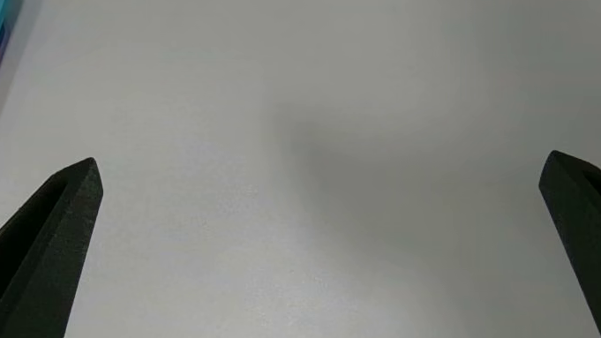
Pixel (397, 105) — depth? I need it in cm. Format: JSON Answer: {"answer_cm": 24.0}
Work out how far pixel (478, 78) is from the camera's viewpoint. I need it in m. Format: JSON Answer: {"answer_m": 0.237}
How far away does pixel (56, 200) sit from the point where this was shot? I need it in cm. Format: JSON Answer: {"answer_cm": 10.7}
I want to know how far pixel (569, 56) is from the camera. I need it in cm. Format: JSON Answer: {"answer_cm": 23.3}
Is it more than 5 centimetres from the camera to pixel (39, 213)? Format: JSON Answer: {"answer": true}
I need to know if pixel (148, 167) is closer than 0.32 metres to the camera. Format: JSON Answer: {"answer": true}
